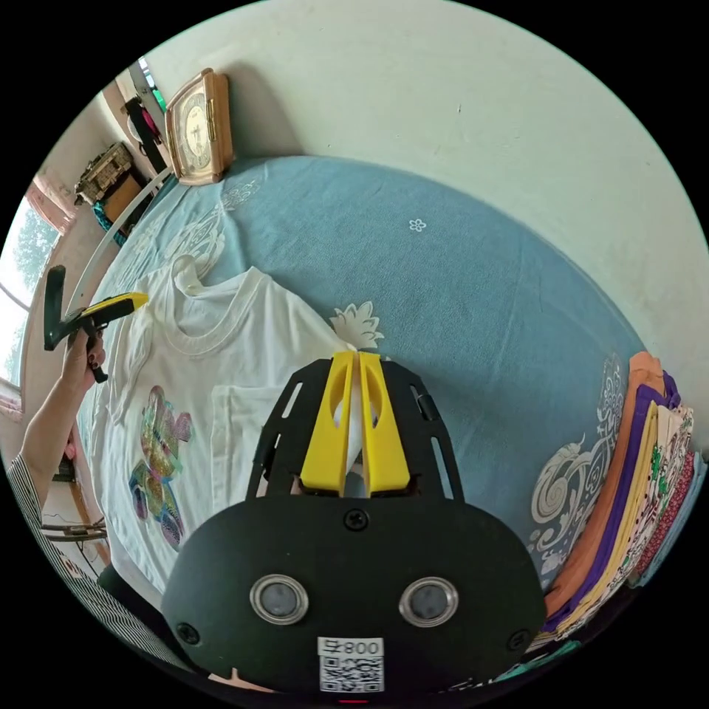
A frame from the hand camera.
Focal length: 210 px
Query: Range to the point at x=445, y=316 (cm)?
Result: 21.7
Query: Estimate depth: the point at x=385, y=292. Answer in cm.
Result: 23.2
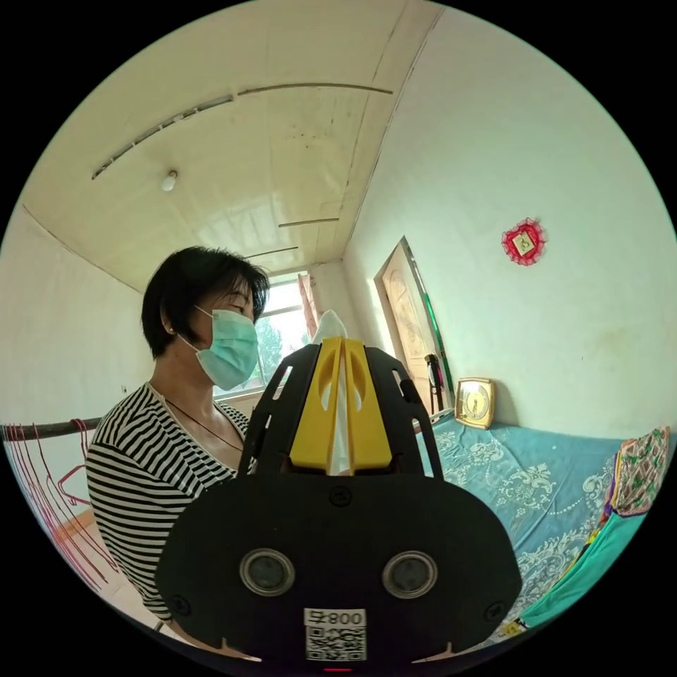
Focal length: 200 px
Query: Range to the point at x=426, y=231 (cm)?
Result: 157.0
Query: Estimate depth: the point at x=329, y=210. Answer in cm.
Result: 257.9
